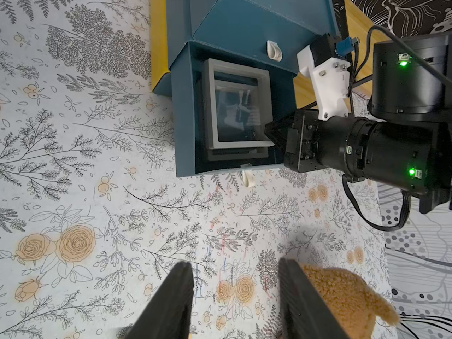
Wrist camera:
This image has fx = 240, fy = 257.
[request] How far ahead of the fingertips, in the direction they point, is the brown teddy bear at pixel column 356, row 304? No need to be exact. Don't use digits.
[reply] Fifteen centimetres.
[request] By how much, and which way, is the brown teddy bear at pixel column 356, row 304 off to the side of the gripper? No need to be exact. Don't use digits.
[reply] Right nineteen centimetres.
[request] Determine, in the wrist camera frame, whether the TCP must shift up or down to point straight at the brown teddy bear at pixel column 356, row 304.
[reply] Down.
